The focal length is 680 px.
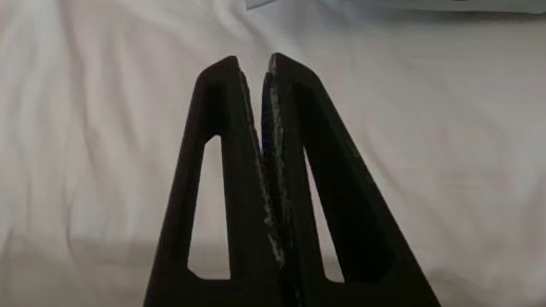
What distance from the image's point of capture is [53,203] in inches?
14.25

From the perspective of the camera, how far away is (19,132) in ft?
1.24

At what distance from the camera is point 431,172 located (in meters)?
0.39

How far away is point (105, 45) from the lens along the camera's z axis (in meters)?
0.42

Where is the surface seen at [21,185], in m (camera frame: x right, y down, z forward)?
(-0.139, 0.018, 0.363)

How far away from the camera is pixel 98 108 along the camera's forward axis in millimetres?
391

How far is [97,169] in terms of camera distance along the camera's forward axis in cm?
37.0

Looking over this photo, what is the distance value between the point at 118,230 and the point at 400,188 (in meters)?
0.16

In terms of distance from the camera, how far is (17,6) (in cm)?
44.7

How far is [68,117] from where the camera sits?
15.20 inches

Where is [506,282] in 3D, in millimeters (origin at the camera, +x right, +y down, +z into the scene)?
(124, 69, 385)

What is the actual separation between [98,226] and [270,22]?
18.1cm

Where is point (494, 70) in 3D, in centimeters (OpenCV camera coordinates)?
(13.8, -5.3, 43.7)

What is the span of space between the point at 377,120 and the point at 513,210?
0.293ft

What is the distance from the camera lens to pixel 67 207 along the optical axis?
1.189 ft
